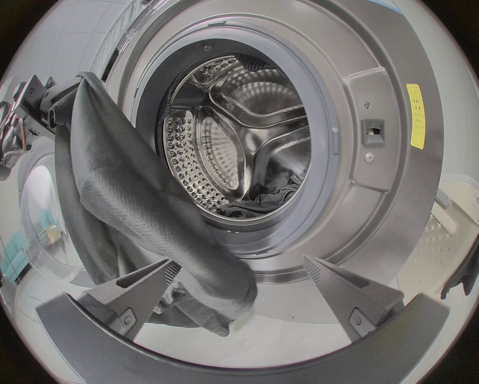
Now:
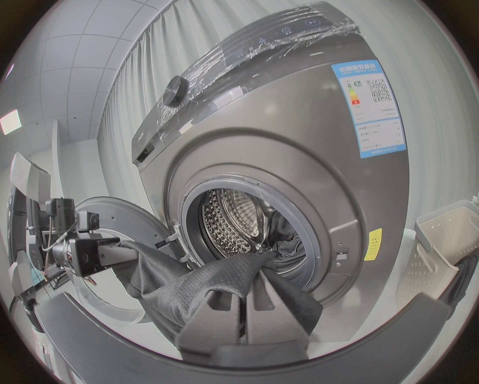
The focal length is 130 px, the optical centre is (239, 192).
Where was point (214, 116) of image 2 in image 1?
out of view
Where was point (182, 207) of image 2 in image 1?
[133, 107]
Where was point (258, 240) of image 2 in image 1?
[238, 193]
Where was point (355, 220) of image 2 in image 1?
[381, 68]
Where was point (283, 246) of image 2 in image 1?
[267, 199]
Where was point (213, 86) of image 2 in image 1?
out of view
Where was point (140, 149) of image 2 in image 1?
[108, 61]
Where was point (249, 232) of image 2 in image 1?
[227, 182]
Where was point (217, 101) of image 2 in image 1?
out of view
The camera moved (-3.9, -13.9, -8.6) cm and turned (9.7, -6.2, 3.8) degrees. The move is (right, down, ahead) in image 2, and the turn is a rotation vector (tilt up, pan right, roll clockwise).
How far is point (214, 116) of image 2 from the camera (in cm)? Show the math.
Match in image 1: out of view, so can't triangulate
Depth by eye ≈ 17.1 cm
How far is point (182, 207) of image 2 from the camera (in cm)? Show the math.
Match in image 1: (133, 107)
Lens distortion: too large to triangulate
Depth by eye ≈ 28.5 cm
